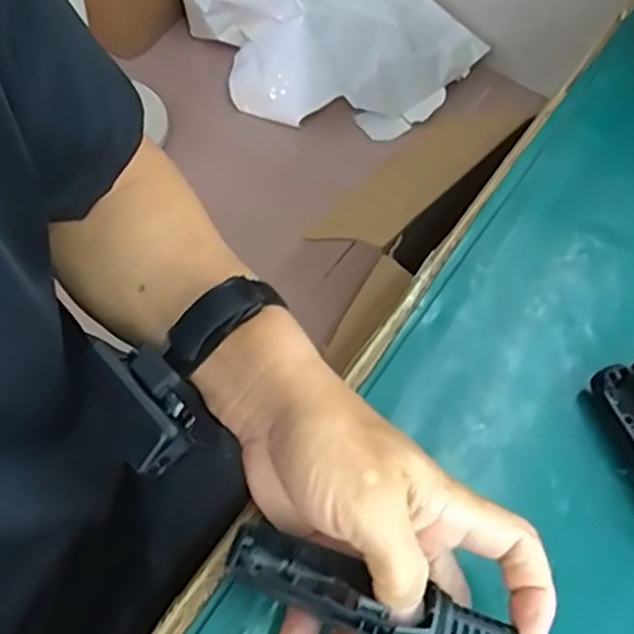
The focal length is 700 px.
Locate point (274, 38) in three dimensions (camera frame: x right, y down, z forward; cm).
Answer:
(-9.4, -61.7, 152.0)

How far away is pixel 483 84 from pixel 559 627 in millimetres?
1506

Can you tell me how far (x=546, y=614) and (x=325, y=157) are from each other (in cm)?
130.8

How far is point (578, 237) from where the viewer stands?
483 millimetres

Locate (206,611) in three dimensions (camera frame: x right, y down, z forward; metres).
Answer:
(-0.053, 0.139, 0.334)

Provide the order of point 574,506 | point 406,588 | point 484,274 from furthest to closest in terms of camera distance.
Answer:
point 484,274 > point 574,506 > point 406,588

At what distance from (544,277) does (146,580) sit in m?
0.35

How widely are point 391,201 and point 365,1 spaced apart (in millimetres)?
456

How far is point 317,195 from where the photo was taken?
151.7 centimetres

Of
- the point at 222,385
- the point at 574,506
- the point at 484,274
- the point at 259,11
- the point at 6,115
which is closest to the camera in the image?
the point at 6,115

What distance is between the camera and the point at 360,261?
3.546 ft

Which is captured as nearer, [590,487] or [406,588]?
[406,588]

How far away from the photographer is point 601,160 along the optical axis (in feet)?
1.74

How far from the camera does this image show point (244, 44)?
1578mm

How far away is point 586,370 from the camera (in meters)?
0.42

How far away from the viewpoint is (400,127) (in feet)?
5.11

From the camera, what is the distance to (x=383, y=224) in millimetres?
1464

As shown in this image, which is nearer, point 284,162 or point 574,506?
point 574,506

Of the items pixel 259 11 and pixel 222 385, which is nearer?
pixel 222 385

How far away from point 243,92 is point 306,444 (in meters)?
1.40

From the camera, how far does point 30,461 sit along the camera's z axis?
33.4 cm

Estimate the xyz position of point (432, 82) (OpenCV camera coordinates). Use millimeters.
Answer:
(250, -516, 1545)

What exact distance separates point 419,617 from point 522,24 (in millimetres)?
1618
